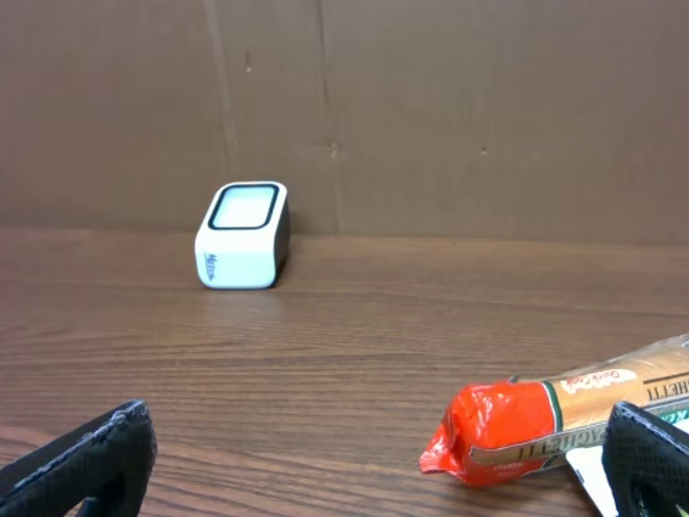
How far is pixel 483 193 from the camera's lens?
23.00 inches

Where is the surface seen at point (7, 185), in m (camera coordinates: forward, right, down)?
(0.768, -0.531, -0.115)

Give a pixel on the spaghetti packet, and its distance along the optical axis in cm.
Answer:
(639, 388), 27.0 cm

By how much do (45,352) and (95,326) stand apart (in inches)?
1.91

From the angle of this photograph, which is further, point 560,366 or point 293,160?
point 293,160

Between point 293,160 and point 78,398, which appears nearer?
point 78,398

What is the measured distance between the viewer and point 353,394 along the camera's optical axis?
0.367m

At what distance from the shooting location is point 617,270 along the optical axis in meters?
0.507

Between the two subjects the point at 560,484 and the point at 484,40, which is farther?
the point at 484,40

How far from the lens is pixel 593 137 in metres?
0.523

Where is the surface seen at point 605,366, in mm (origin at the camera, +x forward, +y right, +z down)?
(286, 167, 69)

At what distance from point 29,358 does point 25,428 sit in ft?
0.340

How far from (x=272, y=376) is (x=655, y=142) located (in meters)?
0.492

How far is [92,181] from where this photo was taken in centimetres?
72.4

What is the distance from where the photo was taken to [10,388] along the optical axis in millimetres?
410

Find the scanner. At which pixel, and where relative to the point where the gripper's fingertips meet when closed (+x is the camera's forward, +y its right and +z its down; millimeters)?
(243,236), offset (424, -116, -59)

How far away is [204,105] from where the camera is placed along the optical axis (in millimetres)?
628

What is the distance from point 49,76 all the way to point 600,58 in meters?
0.711

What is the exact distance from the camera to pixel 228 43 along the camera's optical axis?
58.3 centimetres
